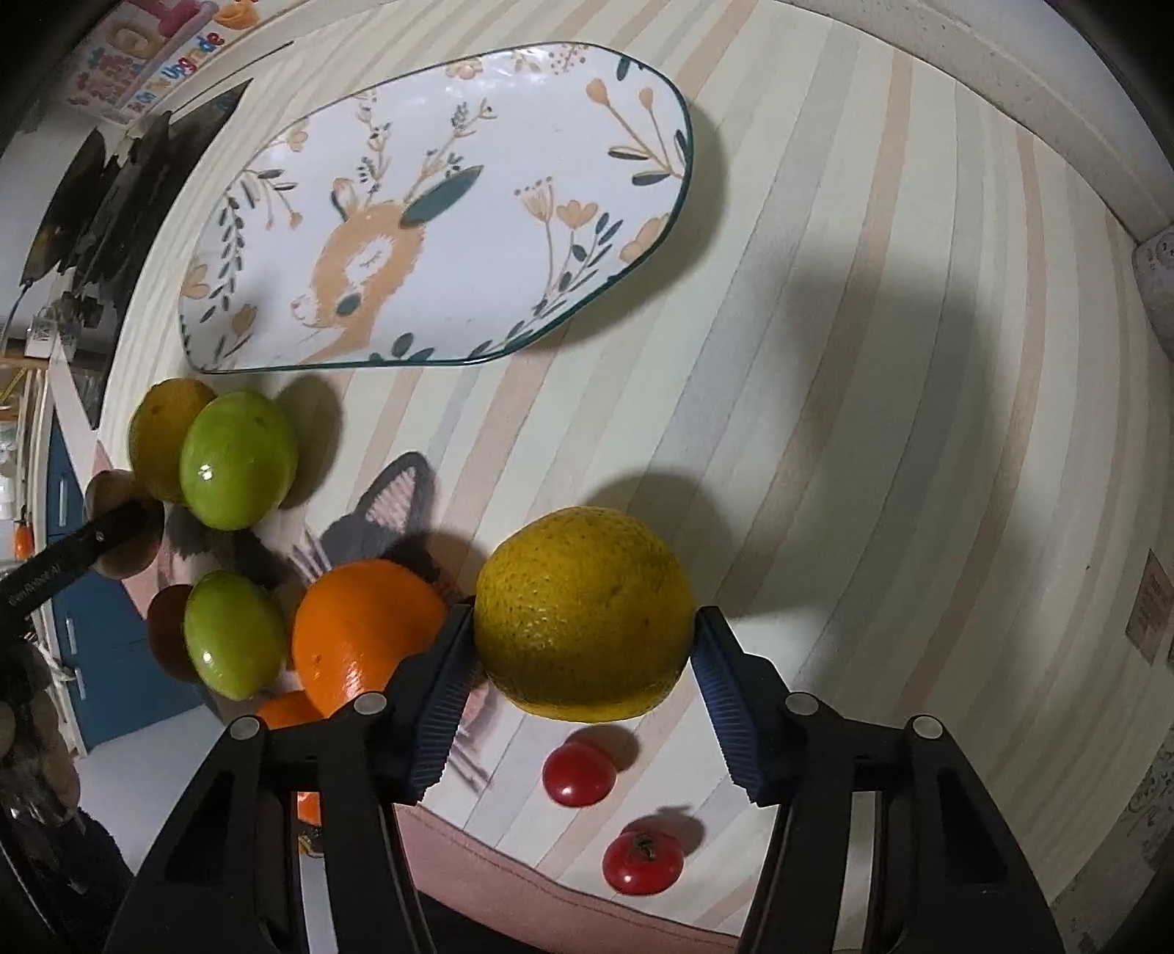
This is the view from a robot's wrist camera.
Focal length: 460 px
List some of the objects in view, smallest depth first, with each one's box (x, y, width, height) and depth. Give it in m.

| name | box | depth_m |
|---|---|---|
| orange fruit | [292, 559, 155, 157] | 0.118 |
| red cherry tomato | [602, 830, 83, 65] | 0.124 |
| red cherry tomato | [542, 740, 74, 68] | 0.131 |
| green fruit | [180, 391, 118, 140] | 0.134 |
| orange fruit | [256, 691, 66, 135] | 0.141 |
| green fruit | [183, 570, 103, 131] | 0.141 |
| white deer plate | [180, 43, 513, 329] | 0.147 |

